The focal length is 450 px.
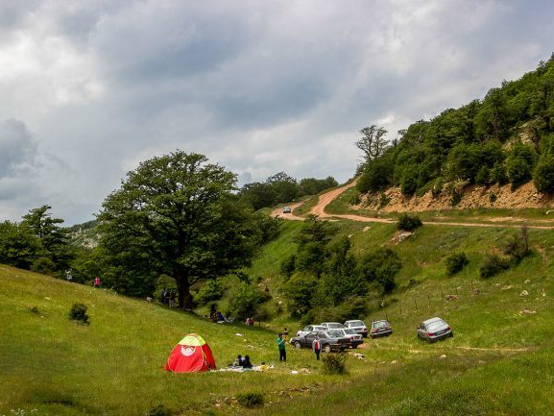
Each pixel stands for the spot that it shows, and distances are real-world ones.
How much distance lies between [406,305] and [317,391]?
27619 mm

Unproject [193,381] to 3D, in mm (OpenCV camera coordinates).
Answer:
(-3726, 7755, 19862)

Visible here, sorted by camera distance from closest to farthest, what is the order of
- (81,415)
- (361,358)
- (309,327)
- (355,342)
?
1. (81,415)
2. (361,358)
3. (355,342)
4. (309,327)

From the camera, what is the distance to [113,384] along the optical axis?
727 inches

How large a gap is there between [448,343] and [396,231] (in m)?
34.5

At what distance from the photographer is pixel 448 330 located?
30.3 metres

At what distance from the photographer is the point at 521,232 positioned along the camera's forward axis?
131ft

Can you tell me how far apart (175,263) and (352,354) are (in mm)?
22849

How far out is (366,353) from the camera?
2879 centimetres

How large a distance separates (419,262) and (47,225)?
56.6 meters

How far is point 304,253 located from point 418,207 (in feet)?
70.2

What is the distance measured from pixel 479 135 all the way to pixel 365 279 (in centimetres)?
3493

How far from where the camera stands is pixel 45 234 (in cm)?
7085

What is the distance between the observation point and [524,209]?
166ft

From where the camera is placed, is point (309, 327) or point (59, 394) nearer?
point (59, 394)

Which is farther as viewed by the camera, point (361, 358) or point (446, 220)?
point (446, 220)

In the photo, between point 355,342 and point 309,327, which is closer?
point 355,342

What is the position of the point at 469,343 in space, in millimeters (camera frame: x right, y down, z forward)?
(12040, 8452, 27767)

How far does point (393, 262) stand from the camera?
54.1 meters

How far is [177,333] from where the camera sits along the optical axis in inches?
1252

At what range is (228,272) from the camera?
154 ft

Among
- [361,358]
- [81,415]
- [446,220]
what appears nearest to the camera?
[81,415]

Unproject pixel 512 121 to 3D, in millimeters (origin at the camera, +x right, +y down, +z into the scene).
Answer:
(38631, -14179, 73087)
